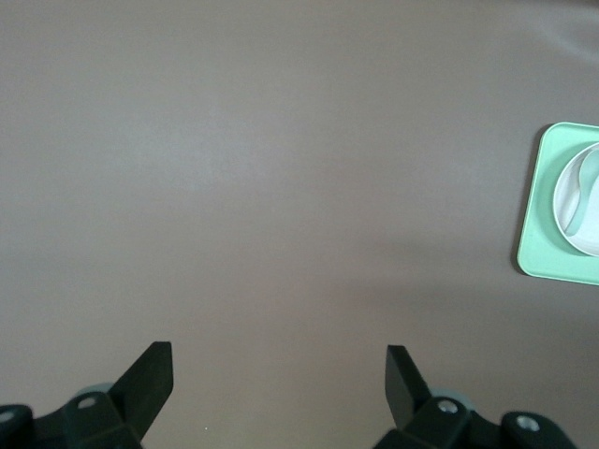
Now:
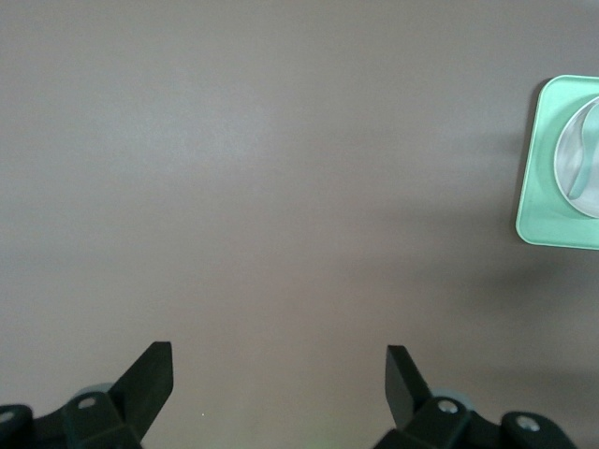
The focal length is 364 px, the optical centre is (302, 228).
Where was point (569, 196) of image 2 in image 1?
[566, 234]
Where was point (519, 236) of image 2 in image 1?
[521, 267]
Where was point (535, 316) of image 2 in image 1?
[533, 346]
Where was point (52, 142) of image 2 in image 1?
[84, 154]
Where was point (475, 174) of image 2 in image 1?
[480, 207]
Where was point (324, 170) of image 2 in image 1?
[339, 196]
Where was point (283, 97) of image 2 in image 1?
[304, 126]
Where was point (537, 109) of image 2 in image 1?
[539, 151]
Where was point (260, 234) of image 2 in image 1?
[275, 252]
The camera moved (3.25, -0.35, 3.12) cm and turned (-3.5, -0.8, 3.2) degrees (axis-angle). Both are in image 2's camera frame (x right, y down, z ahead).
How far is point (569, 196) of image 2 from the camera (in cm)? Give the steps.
Match in image 1: (566, 234)
Lens distortion: small
With the camera's turn undone = (566, 234) rotated by (3.5, 0.8, -3.2) degrees = (574, 197)
Shift in x = 574 − 569 = 5 px, too small to triangulate
Estimated depth ≈ 58.2 cm
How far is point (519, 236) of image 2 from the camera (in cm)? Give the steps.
Match in image 1: (521, 267)
Lens distortion: small
With the camera's turn undone = (521, 267) rotated by (3.5, 0.8, -3.2) degrees = (528, 232)
Shift in x = 528 − 519 = 9 px, too small to triangulate
Estimated depth ≈ 60.0 cm
